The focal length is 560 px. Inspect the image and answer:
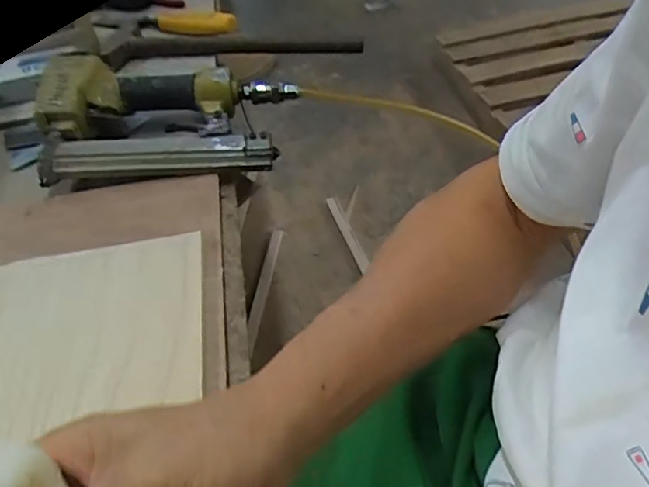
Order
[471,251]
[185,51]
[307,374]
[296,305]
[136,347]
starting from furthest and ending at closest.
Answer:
[296,305] → [185,51] → [136,347] → [471,251] → [307,374]

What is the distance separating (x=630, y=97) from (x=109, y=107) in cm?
48.6

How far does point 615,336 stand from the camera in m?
0.23

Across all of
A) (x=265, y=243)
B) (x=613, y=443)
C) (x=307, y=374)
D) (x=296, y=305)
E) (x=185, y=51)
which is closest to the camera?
(x=613, y=443)

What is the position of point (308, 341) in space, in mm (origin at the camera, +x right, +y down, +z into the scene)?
(-8, 47, 268)

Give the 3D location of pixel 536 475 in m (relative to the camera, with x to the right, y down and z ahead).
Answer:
(0.091, 0.099, 0.240)

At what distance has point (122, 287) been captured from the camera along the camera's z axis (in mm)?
418

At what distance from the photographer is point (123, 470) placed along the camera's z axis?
0.646ft

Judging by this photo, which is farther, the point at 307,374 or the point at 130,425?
the point at 307,374

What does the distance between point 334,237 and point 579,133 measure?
3.874ft

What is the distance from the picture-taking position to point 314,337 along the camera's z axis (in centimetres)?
26.9

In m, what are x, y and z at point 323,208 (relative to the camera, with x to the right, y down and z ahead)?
(-0.003, -0.101, 1.644)

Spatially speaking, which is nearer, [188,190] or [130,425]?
[130,425]

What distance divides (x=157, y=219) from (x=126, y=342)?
0.13 m

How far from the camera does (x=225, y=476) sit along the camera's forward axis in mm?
204

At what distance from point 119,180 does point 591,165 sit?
0.41 m

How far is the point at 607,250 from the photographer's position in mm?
244

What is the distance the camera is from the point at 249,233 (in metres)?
1.44

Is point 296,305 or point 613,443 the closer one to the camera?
point 613,443

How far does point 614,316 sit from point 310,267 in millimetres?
1157

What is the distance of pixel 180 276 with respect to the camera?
41.1cm

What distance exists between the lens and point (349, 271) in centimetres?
138.0

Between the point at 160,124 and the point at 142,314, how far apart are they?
0.24 metres
